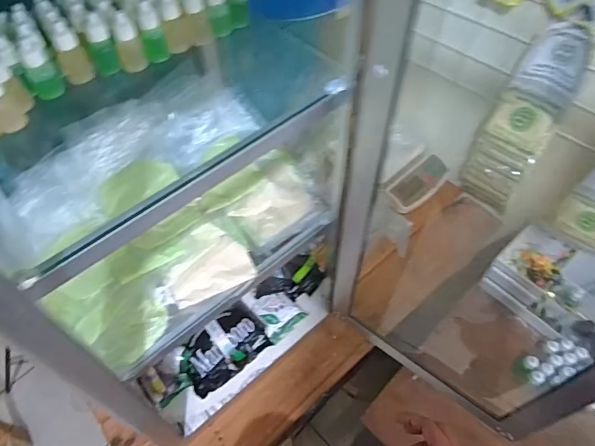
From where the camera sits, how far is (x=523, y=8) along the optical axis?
64.6 cm

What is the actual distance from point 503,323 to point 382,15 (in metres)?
0.708

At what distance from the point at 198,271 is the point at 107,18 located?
282mm

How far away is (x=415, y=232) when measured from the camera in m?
0.842

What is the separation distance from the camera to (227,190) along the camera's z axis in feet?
1.812

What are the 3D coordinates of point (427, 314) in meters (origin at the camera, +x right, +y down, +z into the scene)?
(0.242, 0.173, 0.860)

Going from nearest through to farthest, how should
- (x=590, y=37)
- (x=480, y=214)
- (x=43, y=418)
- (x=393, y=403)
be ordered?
(x=590, y=37)
(x=393, y=403)
(x=480, y=214)
(x=43, y=418)

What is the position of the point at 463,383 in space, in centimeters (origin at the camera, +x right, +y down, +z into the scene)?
(29.8, 29.2, 83.5)

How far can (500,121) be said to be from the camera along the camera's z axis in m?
0.744

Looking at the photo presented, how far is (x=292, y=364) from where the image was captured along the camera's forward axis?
2.380 ft

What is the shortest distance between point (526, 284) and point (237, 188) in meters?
0.560

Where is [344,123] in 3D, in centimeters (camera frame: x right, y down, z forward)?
(4.3, -9.6, 42.1)

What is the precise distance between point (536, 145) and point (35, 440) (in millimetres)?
1591

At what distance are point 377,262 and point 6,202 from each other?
59.8cm

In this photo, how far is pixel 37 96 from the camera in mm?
382

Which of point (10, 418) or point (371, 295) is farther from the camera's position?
point (10, 418)

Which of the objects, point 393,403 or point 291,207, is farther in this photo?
point 393,403

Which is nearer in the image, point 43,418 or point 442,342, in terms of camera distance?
point 442,342

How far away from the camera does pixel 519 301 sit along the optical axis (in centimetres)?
82.4

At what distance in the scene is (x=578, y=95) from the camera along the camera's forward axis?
66.3cm

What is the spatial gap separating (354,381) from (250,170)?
3.561 ft

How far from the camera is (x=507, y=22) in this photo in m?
0.675

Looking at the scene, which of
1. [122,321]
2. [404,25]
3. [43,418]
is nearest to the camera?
[404,25]
